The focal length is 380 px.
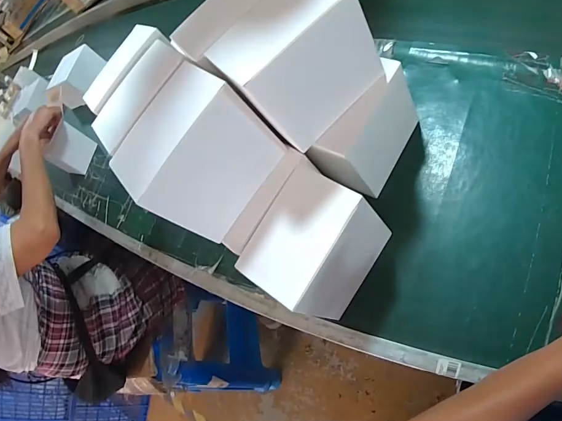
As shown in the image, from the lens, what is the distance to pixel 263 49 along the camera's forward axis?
27.7 centimetres

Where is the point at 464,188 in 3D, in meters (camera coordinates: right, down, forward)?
(0.201, -0.025, 0.381)

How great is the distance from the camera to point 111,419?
141.5 centimetres

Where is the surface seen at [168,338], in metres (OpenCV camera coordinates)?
(-0.310, 0.323, 0.920)

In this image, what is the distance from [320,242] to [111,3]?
1.303 m

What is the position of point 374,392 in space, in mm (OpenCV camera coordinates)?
(272, 593, 1096)

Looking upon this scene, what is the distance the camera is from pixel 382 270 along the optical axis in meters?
0.406

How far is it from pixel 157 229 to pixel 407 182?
1.360ft

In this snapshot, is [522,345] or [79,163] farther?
[79,163]

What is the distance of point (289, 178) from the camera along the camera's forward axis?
363 mm

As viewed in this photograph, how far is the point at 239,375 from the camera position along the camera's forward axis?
3.718 feet

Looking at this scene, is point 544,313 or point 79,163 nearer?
point 544,313

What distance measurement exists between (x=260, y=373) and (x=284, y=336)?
6.62 inches

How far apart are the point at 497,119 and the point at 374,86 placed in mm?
170

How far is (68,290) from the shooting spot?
0.719 meters

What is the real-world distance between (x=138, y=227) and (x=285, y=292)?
0.415 meters

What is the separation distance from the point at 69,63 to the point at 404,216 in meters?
0.988

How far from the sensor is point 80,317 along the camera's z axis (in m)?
0.705

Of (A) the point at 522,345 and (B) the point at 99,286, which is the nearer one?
(A) the point at 522,345

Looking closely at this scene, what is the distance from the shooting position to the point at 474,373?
32.0 cm

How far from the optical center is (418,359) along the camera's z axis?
0.354 meters
